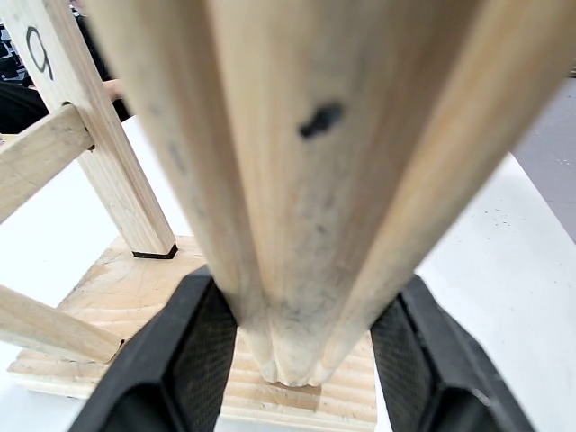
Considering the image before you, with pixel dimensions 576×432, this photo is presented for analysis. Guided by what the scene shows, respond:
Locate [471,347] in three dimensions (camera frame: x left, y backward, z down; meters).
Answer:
(-0.037, -0.057, 0.023)

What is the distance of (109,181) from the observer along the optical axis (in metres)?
0.186

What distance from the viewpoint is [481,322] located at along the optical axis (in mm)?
209

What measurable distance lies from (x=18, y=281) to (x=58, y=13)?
218 mm

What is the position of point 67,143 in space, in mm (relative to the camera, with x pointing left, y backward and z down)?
(126, -150, -51)

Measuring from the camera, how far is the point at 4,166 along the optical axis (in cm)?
12.3

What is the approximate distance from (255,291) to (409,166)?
4.6cm

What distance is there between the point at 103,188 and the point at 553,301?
35.9 cm

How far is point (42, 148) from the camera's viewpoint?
0.138m

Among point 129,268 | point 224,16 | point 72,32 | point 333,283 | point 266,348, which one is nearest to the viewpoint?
point 224,16

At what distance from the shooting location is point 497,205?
0.311 meters

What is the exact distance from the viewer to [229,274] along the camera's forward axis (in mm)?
65

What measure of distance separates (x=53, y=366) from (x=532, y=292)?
13.94 inches

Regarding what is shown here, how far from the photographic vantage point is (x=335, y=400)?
5.74 inches

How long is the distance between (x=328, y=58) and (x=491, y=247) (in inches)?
11.74

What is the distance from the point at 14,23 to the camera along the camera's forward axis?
0.126 m

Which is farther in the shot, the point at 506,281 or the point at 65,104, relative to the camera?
the point at 506,281

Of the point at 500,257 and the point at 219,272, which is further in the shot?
the point at 500,257

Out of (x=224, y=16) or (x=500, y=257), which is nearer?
(x=224, y=16)

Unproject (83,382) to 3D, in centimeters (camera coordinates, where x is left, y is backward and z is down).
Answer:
(12.5, -15.9, 8.6)

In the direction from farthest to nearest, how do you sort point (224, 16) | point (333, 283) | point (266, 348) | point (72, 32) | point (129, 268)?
1. point (129, 268)
2. point (72, 32)
3. point (266, 348)
4. point (333, 283)
5. point (224, 16)

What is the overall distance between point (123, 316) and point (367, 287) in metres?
0.197

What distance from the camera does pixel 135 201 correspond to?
194 mm
